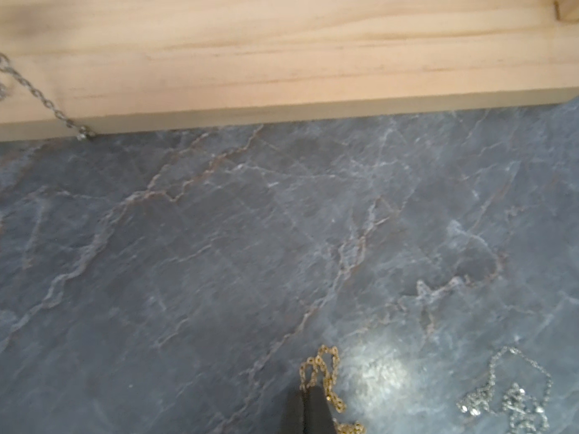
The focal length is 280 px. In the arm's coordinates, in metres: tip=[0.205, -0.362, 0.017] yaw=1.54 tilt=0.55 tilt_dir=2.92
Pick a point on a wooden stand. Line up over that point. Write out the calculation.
Wooden stand: at (138, 64)
Going straight down, the gripper lands at: (297, 398)
Offset right in the image ≈ -0.052 m
Offset up in the image ≈ 0.104 m
Image right, in the arm's axes = (cos(yaw), sin(yaw)) = (cos(1.54), sin(1.54)) = (0.031, 1.000)
Image up, in the arm's axes = (-sin(yaw), cos(yaw)) = (-1.000, 0.031)
Move = offset right * image right + offset up * image up = -0.052 * (0.031, 1.000) + 0.104 * (-1.000, 0.031) = (-0.106, -0.049) m
Goal = tip + move = (0.205, -0.362) + (-0.106, -0.049) = (0.099, -0.411) m
Distance to move = sqrt((-0.106)^2 + (-0.049)^2) = 0.117 m
Already lined up (within 0.02 m)? 0.117 >= 0.02, so no
